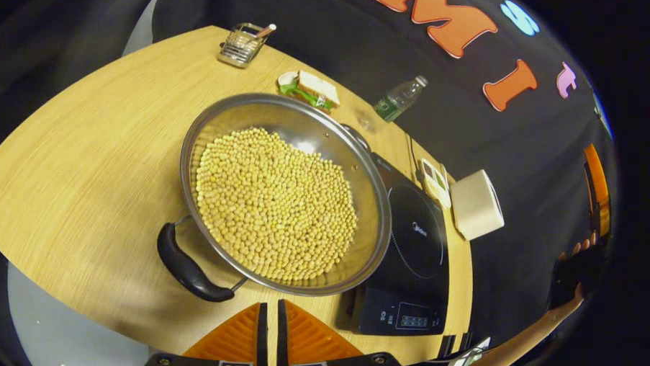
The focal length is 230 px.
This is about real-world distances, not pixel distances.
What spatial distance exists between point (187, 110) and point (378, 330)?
0.410 m

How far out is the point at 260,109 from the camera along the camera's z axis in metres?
0.275

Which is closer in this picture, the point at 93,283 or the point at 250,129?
the point at 93,283

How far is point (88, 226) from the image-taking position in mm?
122

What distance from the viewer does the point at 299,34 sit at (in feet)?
1.824

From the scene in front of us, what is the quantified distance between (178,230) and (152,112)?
19.4 cm

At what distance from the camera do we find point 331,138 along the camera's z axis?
329mm

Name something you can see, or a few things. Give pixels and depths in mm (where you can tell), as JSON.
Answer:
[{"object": "light wooden table", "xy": [98, 171], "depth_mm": 151}, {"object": "green label", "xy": [390, 109], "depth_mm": 444}, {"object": "small wire-mesh basket", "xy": [242, 44]}]

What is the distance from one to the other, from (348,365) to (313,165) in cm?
28.3

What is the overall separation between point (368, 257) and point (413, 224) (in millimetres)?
150

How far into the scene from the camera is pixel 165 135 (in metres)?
0.228

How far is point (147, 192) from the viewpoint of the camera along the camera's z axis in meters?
0.180

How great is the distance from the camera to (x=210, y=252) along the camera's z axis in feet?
0.624

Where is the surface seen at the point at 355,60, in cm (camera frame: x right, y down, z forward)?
(11.7, -41.6, 60.9)

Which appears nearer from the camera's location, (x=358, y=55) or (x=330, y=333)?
(x=330, y=333)

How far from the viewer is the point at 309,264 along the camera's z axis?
0.232 m

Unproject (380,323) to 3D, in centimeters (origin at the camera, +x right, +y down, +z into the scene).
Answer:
(7.7, 18.1, 21.9)

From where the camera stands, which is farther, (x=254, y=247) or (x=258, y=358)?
(x=254, y=247)
